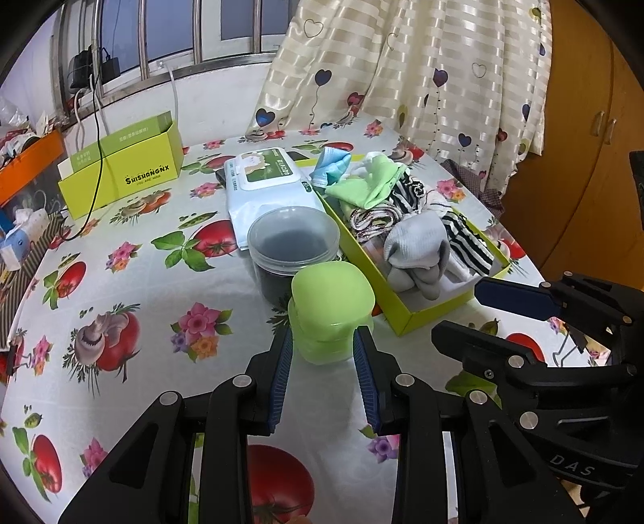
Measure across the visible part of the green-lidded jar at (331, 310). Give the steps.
Actual size ≈ 6.7 cm
Endpoints: (324, 262), (340, 361)
Apparent size = sqrt((340 - 324)^2 + (361 - 262)^2) = 100 px
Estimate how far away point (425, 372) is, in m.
0.169
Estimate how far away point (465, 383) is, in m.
0.160
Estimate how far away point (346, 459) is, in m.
0.126
